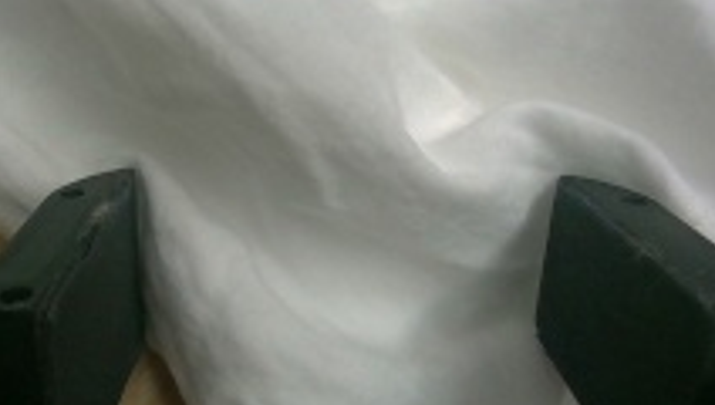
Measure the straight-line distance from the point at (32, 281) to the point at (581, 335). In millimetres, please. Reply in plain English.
The distance of the point at (32, 281) from the point at (581, 335) is about 64 millimeters.
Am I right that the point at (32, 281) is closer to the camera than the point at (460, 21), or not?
Yep.
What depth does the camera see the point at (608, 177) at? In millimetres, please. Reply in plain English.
The distance between the lens and the point at (608, 177) is 104 millimeters.
